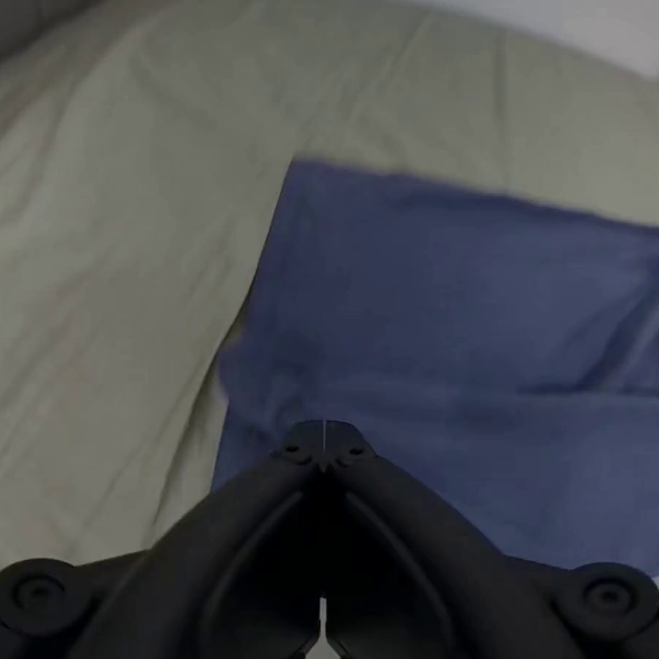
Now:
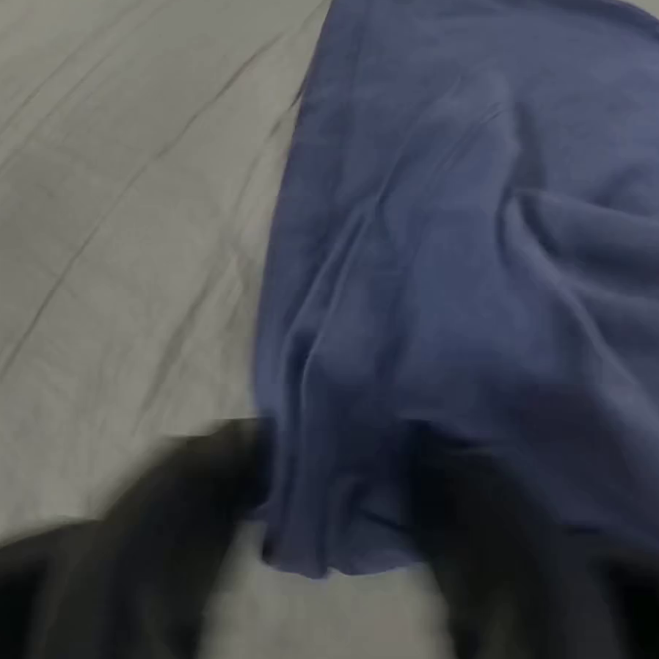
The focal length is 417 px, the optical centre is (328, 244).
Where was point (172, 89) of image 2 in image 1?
[68, 496]
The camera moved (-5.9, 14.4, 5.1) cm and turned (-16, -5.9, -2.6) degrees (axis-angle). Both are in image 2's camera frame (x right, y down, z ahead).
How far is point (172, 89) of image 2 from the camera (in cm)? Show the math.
Match in image 1: (68, 496)
Lens distortion: too large to triangulate
Depth by eye ≈ 16.5 cm
